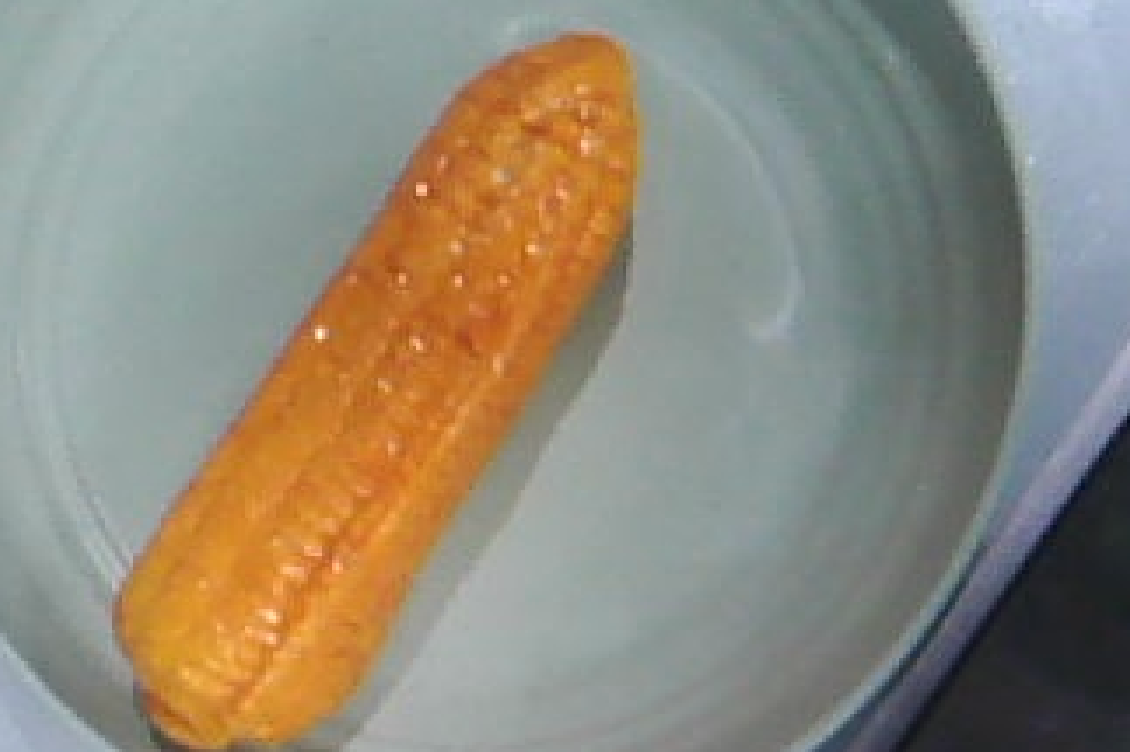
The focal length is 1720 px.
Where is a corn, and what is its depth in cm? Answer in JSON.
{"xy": [267, 585], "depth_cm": 27.7}
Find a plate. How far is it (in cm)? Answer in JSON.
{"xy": [729, 515], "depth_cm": 30.9}
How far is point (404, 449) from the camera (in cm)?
27.9
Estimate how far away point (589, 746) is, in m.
0.305
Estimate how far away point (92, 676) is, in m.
0.302
